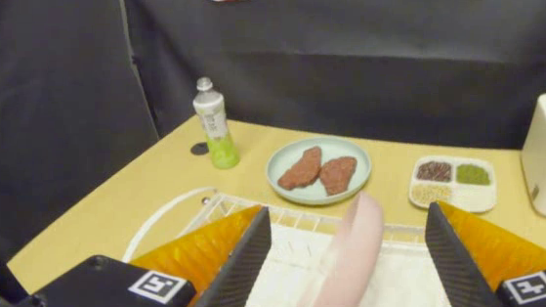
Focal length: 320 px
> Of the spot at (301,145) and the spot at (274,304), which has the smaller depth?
spot at (274,304)
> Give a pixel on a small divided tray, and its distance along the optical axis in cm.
(453,183), 49 centimetres
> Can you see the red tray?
Nope
